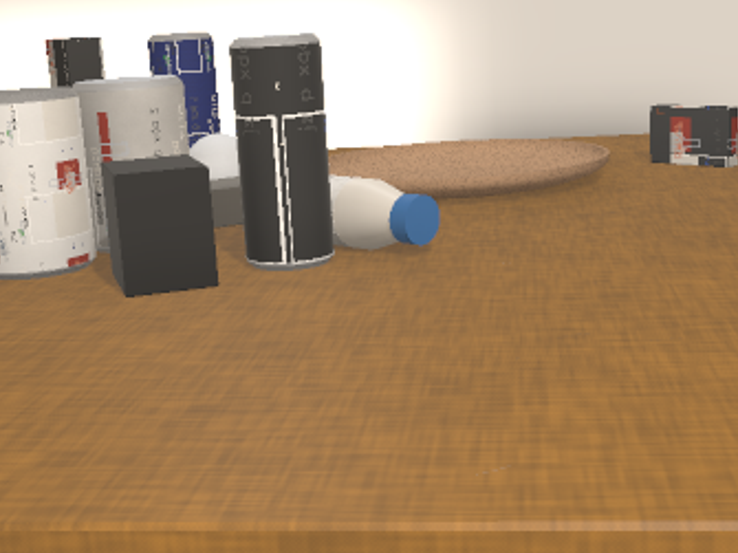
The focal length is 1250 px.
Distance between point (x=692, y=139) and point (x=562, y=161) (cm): 10.8
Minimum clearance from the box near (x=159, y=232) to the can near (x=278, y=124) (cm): 2.5
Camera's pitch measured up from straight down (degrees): 78
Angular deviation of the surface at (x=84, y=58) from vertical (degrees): 0
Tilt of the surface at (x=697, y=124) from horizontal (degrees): 90
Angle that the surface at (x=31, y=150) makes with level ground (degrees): 90
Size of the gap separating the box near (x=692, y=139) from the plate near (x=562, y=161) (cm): 5.8
